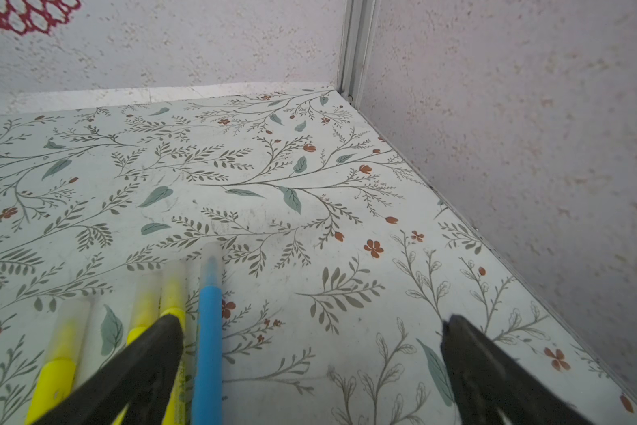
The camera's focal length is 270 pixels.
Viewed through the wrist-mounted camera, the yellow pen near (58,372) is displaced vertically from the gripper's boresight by 2.6 inches down.
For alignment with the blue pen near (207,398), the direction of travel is left.
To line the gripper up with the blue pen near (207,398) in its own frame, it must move 2.9 inches down.
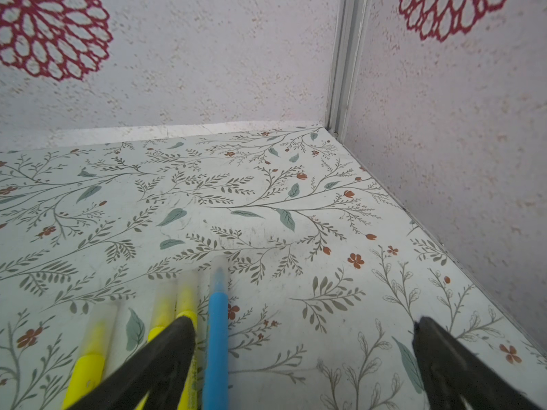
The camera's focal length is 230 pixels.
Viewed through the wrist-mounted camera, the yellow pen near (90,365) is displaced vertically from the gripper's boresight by 2.6 inches down.
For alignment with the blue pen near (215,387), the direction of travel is left.
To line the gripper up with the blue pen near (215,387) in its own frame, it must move 2.9 inches down.
